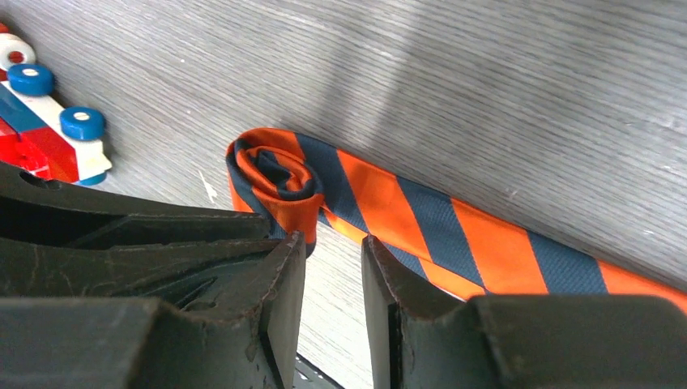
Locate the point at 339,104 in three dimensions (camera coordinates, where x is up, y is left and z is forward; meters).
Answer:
(0.043, 0.000, 0.159)

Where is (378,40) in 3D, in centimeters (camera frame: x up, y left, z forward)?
(6.2, -1.6, 13.8)

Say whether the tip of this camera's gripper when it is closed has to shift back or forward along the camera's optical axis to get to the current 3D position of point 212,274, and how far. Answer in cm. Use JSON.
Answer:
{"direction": "back", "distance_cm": 3.6}

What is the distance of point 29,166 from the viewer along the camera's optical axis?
25.3 cm

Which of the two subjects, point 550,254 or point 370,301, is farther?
point 550,254

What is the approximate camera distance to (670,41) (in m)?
0.097

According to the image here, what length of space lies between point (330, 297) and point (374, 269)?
128mm

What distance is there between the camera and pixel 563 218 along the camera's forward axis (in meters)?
0.130

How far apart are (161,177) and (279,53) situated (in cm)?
15.4

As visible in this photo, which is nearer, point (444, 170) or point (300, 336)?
point (444, 170)

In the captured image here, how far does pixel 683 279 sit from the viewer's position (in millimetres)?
119

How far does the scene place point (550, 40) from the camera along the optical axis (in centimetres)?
11.0

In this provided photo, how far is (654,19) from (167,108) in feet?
0.775

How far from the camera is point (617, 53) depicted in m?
0.103

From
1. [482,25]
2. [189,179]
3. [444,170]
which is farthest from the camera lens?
[189,179]

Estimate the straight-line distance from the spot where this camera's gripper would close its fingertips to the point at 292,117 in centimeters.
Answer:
6.8

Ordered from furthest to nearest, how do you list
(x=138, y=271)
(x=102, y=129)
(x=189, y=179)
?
(x=102, y=129)
(x=189, y=179)
(x=138, y=271)

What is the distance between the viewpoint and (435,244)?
0.152 metres

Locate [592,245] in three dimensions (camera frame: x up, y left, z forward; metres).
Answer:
(-0.017, -0.094, 0.129)

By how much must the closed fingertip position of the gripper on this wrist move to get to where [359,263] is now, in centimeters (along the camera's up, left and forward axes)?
(-1.8, -1.4, 4.6)

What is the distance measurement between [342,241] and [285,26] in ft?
0.365

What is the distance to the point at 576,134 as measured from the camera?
0.384 feet

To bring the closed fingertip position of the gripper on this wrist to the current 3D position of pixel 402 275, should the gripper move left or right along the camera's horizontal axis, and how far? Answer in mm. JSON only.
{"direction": "right", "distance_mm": 20}

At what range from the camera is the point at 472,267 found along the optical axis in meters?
0.147

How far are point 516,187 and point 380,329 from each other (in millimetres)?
86

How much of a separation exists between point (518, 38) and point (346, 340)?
195 mm

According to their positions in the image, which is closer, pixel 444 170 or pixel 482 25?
pixel 482 25
